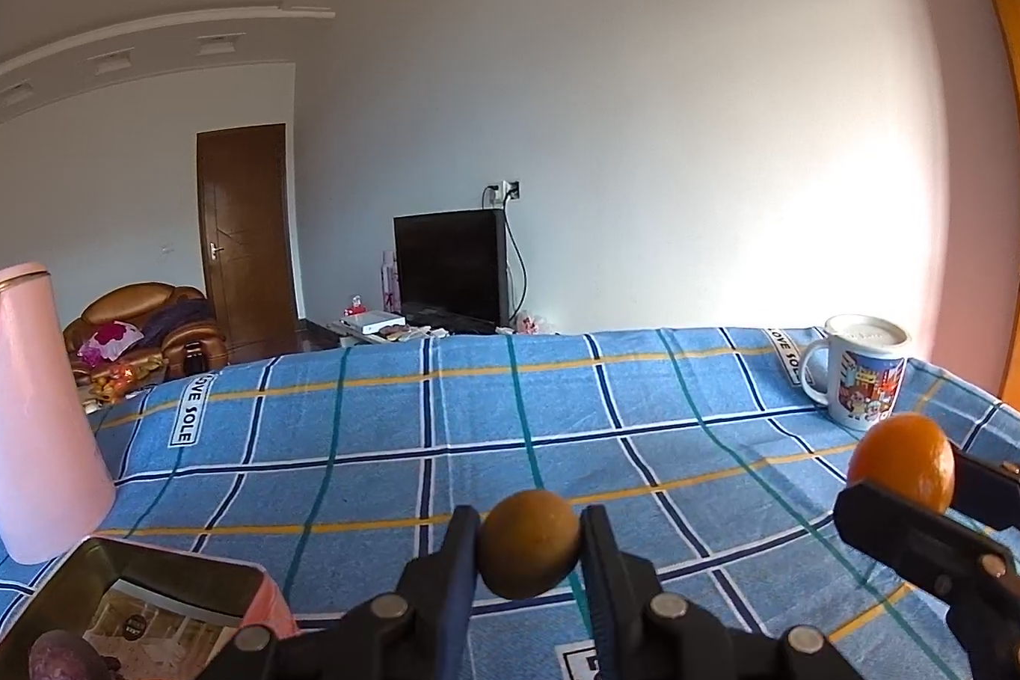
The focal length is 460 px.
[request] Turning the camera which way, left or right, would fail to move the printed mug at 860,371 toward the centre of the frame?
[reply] Left
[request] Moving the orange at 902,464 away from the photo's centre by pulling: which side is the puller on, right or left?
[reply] Right
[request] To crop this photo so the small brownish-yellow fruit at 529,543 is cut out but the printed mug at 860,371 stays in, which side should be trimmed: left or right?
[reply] Left
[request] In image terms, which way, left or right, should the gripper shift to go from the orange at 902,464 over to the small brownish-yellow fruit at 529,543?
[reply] Left
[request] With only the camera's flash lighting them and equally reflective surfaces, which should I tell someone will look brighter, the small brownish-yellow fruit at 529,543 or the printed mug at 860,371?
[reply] The small brownish-yellow fruit
